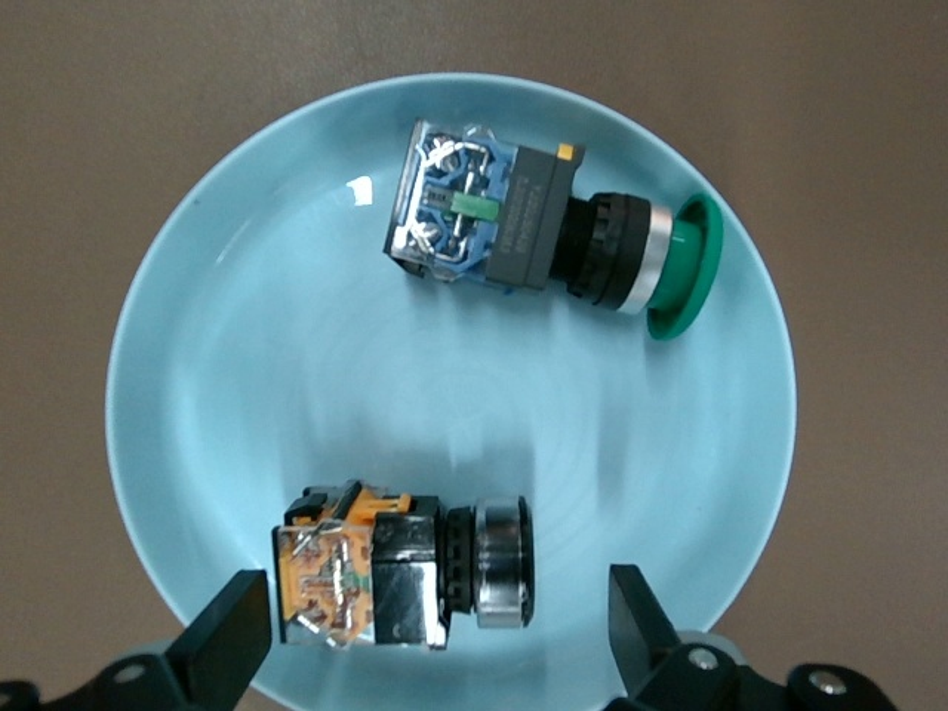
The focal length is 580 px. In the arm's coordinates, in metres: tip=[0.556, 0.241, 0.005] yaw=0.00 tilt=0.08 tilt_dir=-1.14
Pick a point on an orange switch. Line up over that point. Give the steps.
Orange switch: at (402, 571)
Going straight down, the gripper lands at: (442, 579)
Error right in the picture ≈ -0.010 m
Error up in the picture ≈ 0.012 m
Picture right, in the arm's axes = (cos(yaw), sin(yaw)) = (cos(0.00), sin(0.00)) = (1.000, 0.000)
Picture up, in the arm's axes = (-sin(yaw), cos(yaw)) = (0.000, 1.000)
Move = error right × picture right + error up × picture up = -0.010 × (1.000, 0.000) + 0.012 × (0.000, 1.000) = (-0.010, 0.012) m
Target = tip + move = (0.556, 0.241) + (-0.010, 0.012) = (0.546, 0.253) m
Length of the move = √((-0.010)² + 0.012²) = 0.016 m
Lined up to begin with (within 0.02 m)? 0.016 < 0.02, so yes
